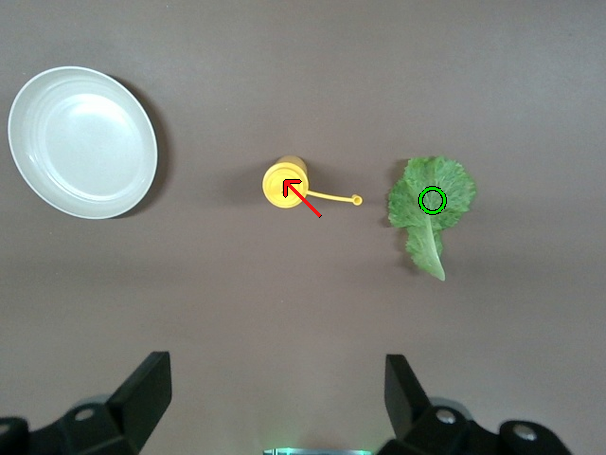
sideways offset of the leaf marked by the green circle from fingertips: right: 7.4 inches
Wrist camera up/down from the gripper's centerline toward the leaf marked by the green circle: up
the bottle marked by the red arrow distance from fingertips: 9.1 inches
